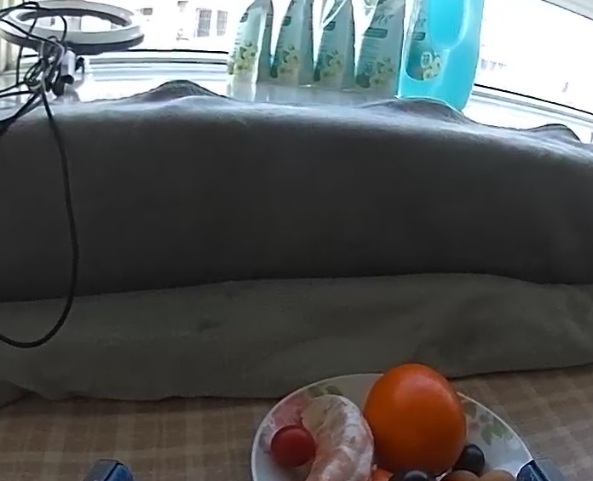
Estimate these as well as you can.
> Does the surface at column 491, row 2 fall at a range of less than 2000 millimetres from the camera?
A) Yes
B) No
A)
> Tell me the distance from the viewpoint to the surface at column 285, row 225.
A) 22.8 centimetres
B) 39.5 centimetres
B)
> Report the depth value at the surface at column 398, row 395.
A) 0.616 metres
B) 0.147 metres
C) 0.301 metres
C)
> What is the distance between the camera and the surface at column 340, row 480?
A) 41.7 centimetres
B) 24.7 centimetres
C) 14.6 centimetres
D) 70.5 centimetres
B)
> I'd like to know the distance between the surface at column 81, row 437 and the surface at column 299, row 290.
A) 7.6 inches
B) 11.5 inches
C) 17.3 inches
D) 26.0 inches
A)
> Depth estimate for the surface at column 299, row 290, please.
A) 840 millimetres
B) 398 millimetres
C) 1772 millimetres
B)
